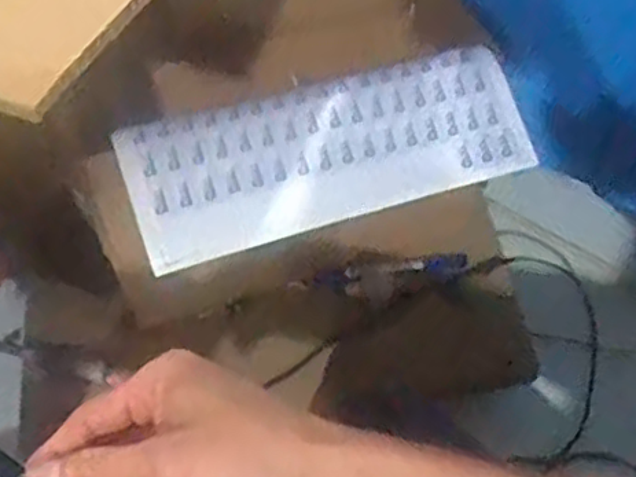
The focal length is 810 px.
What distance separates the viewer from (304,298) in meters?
0.68

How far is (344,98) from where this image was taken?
534mm

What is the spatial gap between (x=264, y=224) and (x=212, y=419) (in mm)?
191

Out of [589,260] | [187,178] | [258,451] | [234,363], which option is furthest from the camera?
[589,260]

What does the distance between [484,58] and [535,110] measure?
134mm

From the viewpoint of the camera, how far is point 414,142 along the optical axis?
0.53m

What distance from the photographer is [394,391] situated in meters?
0.67

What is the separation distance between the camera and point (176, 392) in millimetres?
345

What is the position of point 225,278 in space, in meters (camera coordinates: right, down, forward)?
(-0.075, 0.033, 0.678)

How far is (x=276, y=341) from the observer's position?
0.68 m

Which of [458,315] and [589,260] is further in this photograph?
[589,260]

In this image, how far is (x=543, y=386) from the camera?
707mm

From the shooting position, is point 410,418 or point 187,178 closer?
point 187,178

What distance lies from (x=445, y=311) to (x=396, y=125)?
0.20 m

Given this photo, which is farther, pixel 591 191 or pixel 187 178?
pixel 591 191

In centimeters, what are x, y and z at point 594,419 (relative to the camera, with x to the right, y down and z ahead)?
(25.4, 16.7, 72.2)

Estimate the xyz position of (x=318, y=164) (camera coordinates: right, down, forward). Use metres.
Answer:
(0.000, -0.047, 0.520)

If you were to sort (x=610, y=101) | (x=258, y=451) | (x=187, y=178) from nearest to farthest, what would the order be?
(x=258, y=451) < (x=187, y=178) < (x=610, y=101)

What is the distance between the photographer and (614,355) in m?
0.73

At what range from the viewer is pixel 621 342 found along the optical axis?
0.73m

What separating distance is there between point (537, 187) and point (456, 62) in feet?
0.78

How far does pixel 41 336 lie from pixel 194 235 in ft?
0.79

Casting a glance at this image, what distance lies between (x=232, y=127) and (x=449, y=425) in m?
0.31
